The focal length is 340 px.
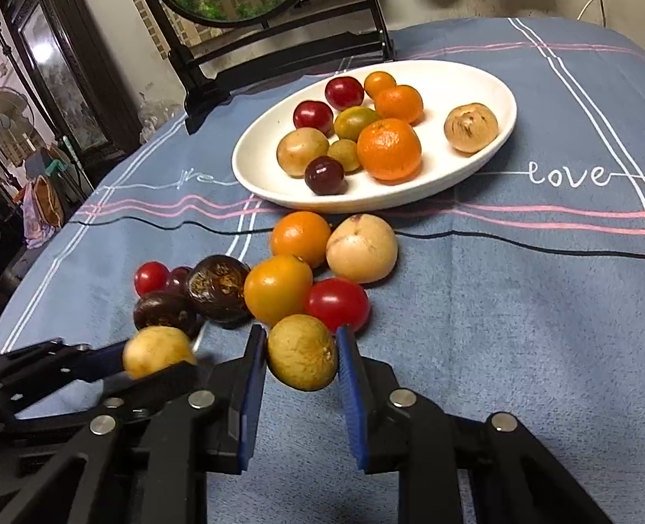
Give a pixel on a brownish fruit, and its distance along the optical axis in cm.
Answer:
(302, 352), 10.9 cm

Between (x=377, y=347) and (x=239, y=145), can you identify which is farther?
(x=239, y=145)

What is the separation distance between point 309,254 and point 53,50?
180.1 cm

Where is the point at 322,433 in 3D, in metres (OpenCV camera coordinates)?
(0.001, 0.080, 0.144)

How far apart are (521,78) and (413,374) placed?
33.0cm

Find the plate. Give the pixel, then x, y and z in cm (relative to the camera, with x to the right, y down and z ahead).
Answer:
(483, 154), at (9.9, -6.4, 18.2)

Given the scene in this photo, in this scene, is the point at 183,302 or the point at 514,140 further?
the point at 514,140

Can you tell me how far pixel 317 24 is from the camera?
3.115 feet

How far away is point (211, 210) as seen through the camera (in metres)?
0.30

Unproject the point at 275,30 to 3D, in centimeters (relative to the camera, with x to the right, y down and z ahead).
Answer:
(-6.8, -35.4, 42.7)

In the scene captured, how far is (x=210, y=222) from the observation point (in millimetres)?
289

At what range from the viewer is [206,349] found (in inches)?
7.96

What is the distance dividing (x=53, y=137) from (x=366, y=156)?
7.037 ft

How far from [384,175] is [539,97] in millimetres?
199

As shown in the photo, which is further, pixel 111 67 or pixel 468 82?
pixel 111 67

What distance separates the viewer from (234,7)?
404mm

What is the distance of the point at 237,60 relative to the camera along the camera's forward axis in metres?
1.13

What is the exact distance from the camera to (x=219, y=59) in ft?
3.75

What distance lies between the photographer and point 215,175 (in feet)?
1.15
